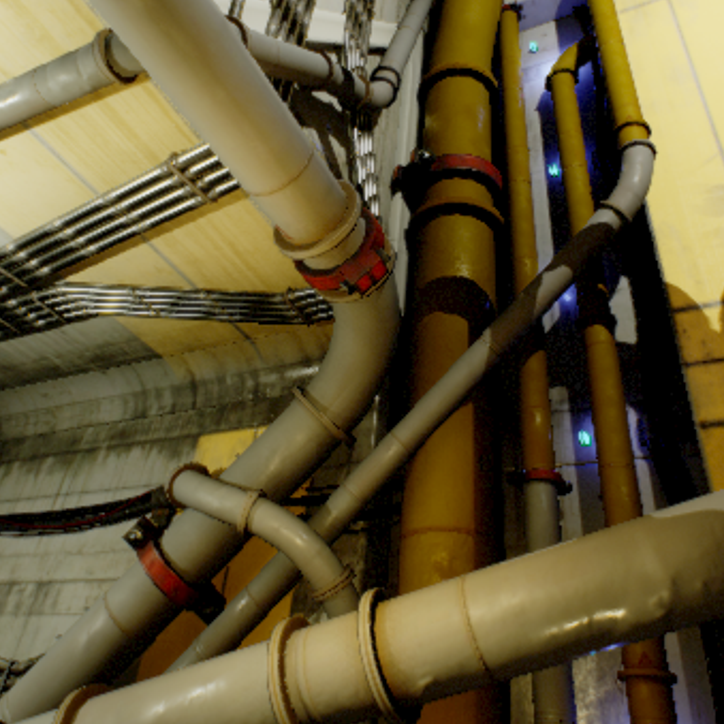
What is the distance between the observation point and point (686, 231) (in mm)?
5412

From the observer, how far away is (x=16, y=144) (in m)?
4.58

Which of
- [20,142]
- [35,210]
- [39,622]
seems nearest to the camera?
[20,142]

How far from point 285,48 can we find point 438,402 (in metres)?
2.76

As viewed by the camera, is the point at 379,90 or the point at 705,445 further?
the point at 379,90

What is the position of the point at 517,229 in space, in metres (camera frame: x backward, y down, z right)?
(-6.27, -1.27, 1.46)

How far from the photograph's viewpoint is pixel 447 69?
7378 mm

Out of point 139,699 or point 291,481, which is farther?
point 291,481

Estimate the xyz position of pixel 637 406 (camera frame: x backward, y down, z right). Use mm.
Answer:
(-5390, 309, 2135)

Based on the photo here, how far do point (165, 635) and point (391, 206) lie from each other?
425 cm

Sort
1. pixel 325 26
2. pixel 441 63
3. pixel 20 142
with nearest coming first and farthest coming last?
1. pixel 20 142
2. pixel 325 26
3. pixel 441 63

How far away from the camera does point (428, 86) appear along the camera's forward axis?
7.60m

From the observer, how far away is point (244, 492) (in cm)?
500

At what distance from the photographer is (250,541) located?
5840 millimetres

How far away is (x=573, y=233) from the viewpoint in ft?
19.6

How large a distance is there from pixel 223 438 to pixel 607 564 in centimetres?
404

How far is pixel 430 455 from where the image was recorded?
517cm

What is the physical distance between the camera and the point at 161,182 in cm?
460

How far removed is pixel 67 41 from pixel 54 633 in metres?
4.95

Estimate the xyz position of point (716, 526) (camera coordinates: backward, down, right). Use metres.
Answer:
(-3.21, 0.71, 1.60)

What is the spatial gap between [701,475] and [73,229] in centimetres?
491

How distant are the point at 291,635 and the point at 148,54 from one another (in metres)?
3.17

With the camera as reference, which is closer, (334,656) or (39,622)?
(334,656)
